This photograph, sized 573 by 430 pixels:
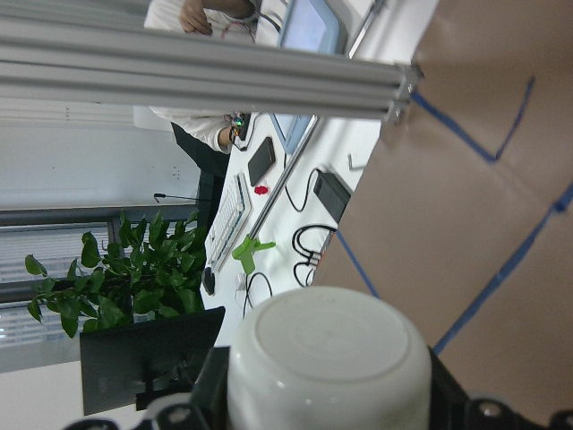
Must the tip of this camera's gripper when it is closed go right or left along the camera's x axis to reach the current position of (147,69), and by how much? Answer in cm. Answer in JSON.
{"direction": "left", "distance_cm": 13.3}

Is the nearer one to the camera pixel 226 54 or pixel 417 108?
pixel 226 54

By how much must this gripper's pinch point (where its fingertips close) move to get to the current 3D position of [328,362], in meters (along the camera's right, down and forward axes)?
(-0.002, -0.020, -0.054)

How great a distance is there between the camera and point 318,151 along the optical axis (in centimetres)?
83.5

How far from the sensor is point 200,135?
1625 millimetres

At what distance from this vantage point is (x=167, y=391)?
1.102 meters

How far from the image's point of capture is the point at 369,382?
10.1 cm

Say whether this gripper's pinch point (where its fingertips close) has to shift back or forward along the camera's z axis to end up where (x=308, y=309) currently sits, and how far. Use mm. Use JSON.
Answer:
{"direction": "back", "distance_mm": 32}

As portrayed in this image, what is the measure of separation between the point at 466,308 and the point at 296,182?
0.536 metres

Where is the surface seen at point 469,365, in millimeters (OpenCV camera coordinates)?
(192, 159, 440)

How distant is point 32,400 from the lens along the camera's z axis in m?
2.191

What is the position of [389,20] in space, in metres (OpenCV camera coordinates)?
(0.155, -0.297, 0.633)

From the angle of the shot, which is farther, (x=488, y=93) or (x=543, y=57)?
(x=488, y=93)

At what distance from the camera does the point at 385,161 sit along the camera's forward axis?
544mm

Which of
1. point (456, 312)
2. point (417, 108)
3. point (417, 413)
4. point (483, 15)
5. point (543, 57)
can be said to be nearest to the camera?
point (417, 413)

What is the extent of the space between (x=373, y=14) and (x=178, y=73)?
0.386 m

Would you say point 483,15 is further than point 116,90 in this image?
Yes

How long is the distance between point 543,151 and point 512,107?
0.172 ft

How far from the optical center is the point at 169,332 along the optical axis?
37.62 inches

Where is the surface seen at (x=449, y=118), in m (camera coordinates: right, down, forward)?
(0.174, -0.104, 0.448)

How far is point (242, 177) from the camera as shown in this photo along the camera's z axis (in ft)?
3.953

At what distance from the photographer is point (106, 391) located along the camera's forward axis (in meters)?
1.049

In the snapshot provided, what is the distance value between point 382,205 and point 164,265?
8.378 feet

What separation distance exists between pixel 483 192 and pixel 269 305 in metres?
0.353

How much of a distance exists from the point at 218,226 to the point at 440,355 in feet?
3.264

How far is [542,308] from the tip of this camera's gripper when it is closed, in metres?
0.299

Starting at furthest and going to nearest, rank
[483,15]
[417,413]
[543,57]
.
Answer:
[483,15] > [543,57] > [417,413]
